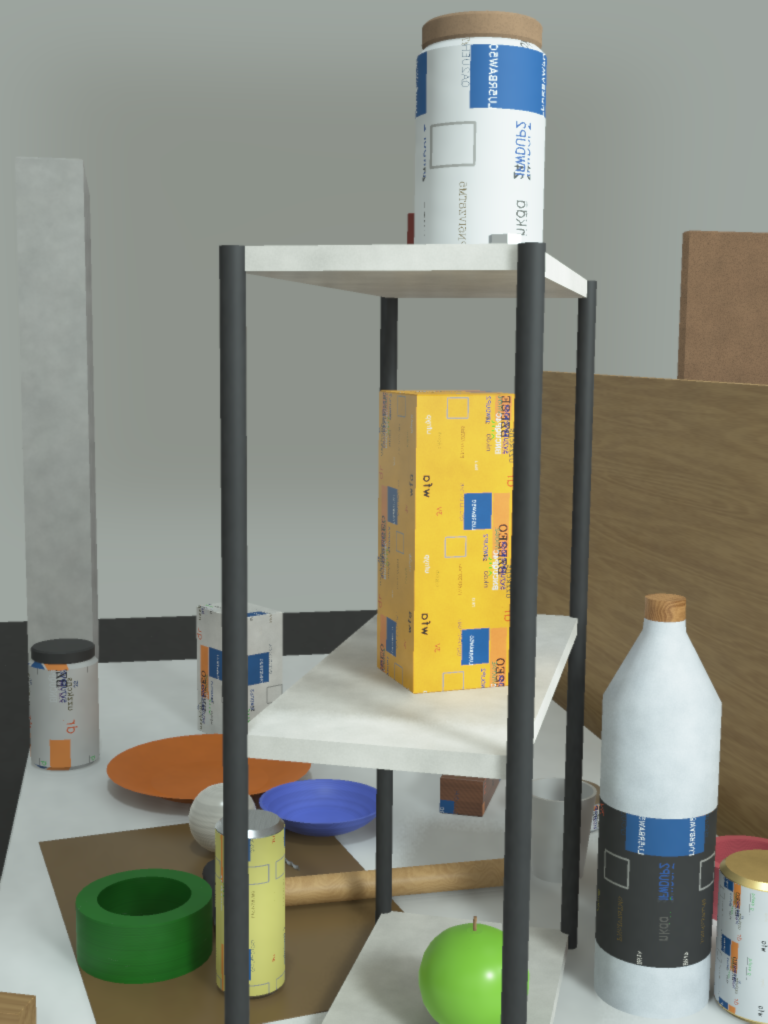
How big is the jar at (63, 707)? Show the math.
Real size: about 15.2 cm
Endpoints: (62, 639), (65, 770)
Size in pixels = sqrt((65 - 62)^2 + (770 - 639)^2) = 131 px
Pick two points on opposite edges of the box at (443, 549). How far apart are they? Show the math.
Real size: about 18.8 cm
Endpoints: (442, 691), (446, 390)
Size in pixels = sqrt((446 - 442)^2 + (691 - 390)^2) = 301 px
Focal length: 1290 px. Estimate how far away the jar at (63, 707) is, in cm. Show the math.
Distance from the camera = focal length * real size / size in pixels = 1290 * 15.2 / 131 = 149.7 cm
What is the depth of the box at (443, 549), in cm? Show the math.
Distance from the camera = focal length * real size / size in pixels = 1290 * 18.8 / 301 = 80.6 cm
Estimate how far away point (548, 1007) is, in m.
0.946
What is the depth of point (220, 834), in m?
0.968
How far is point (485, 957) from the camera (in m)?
0.885
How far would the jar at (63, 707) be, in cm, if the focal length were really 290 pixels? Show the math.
Distance from the camera = focal length * real size / size in pixels = 290 * 15.2 / 131 = 33.6 cm
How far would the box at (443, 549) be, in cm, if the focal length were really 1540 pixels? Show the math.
Distance from the camera = focal length * real size / size in pixels = 1540 * 18.8 / 301 = 96.2 cm
